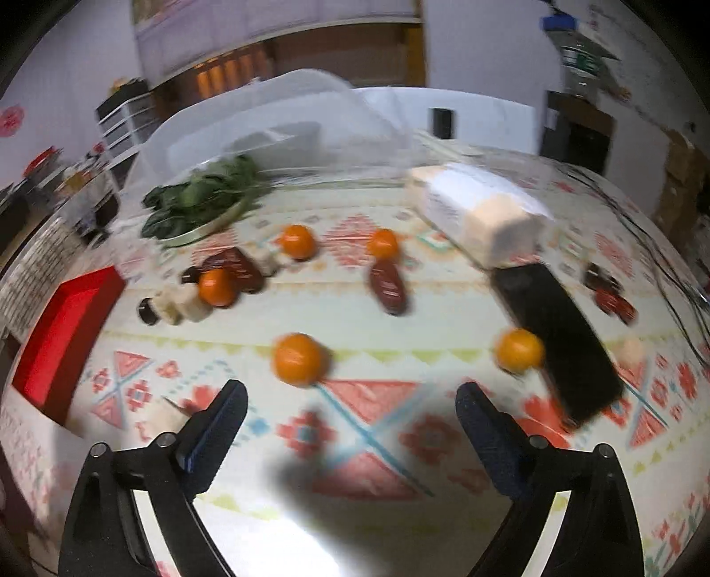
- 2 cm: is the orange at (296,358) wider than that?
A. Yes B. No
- A
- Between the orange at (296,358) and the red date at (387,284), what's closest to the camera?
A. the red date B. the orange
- B
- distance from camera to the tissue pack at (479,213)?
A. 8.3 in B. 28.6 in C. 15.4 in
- A
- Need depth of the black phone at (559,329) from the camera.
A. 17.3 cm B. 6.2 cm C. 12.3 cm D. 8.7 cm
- A
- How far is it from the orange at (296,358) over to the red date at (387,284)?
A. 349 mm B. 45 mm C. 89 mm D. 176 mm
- C
